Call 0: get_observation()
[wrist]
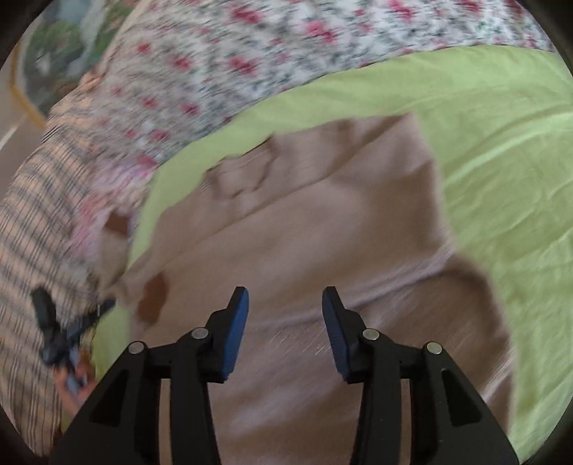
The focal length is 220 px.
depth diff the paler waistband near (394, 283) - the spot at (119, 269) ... -322mm
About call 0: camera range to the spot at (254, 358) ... 177mm
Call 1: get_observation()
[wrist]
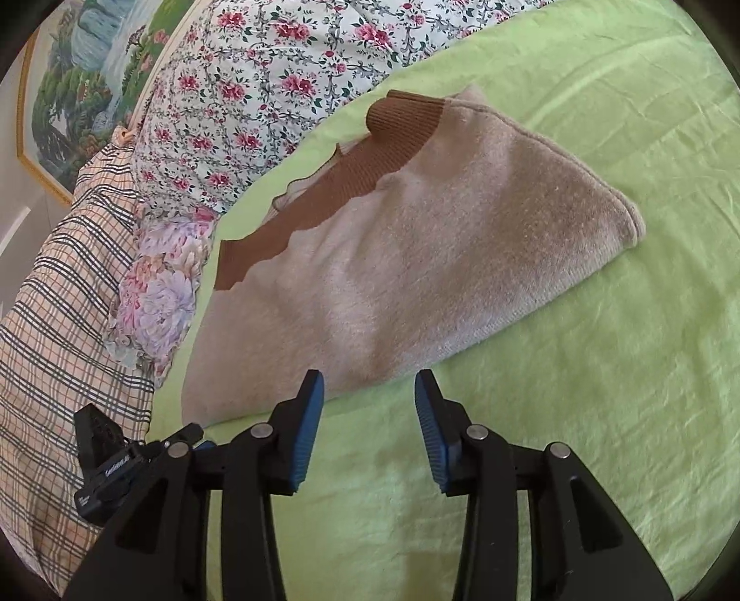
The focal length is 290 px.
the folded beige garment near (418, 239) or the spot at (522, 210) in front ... the spot at (522, 210)
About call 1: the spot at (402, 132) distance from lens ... 250mm
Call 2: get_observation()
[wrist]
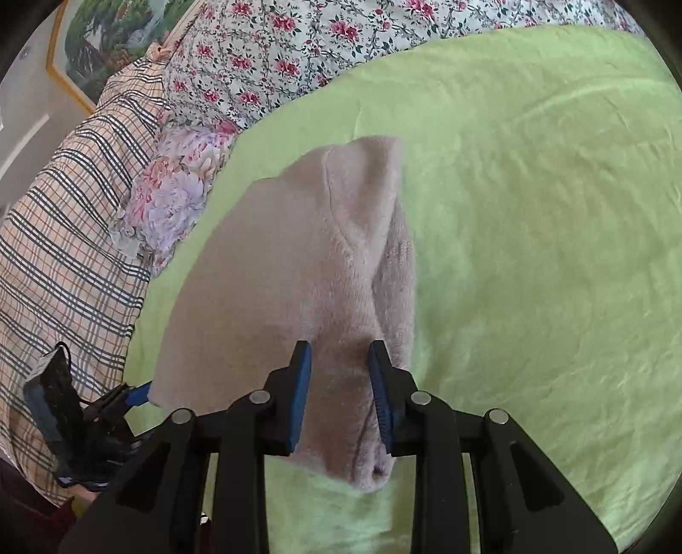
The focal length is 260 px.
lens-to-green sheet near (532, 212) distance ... 143mm
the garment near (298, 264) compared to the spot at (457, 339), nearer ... the spot at (457, 339)
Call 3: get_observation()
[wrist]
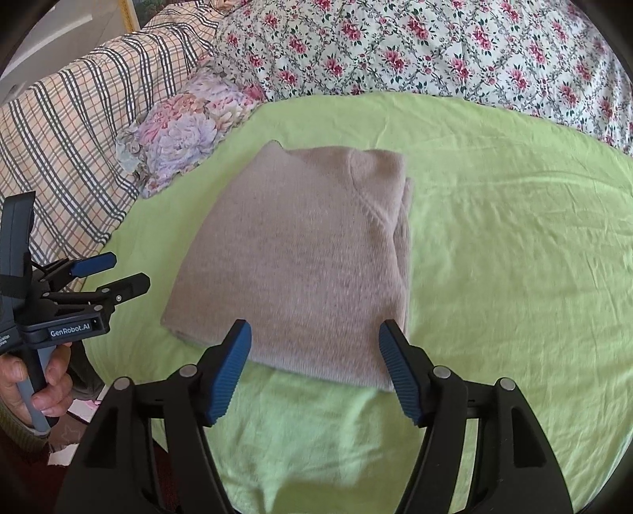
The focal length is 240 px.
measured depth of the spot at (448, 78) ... 342mm
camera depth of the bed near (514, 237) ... 204mm
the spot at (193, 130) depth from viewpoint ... 510mm
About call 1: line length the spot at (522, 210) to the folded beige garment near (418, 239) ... 72mm
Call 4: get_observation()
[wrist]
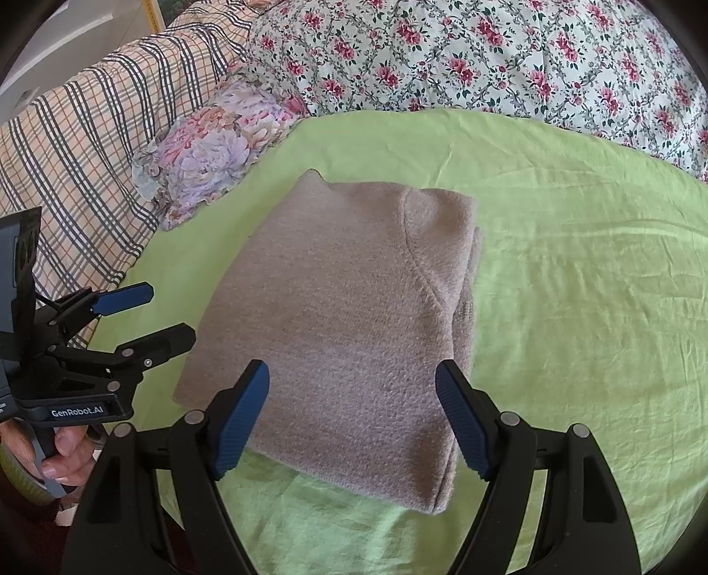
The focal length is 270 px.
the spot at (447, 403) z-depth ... 95mm
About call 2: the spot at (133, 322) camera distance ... 454mm
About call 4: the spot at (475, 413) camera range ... 75mm
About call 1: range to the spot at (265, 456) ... 67mm
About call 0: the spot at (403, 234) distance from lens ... 154mm
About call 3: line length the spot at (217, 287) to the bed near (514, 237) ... 313mm
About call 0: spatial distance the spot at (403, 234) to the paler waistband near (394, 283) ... 39mm
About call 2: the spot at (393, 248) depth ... 176mm
